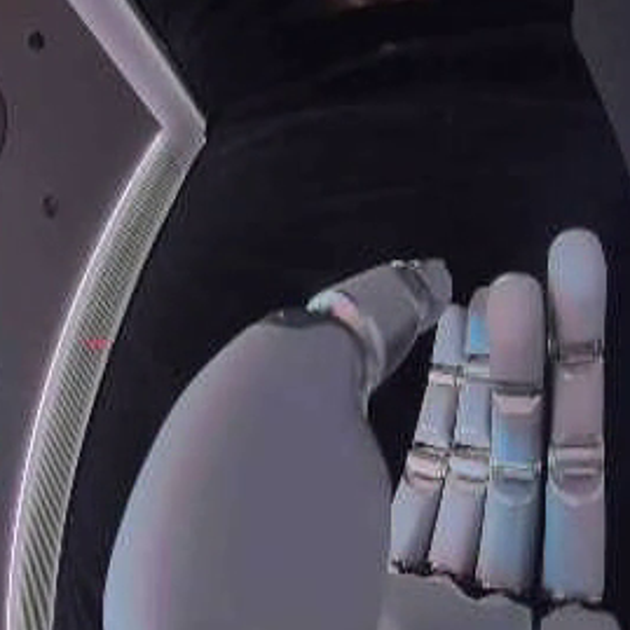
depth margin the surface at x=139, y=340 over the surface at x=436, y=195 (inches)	22.5
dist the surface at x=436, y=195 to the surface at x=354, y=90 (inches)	22.5
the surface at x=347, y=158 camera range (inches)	37.2
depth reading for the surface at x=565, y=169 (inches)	21.7
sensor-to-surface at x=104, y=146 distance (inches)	57.3
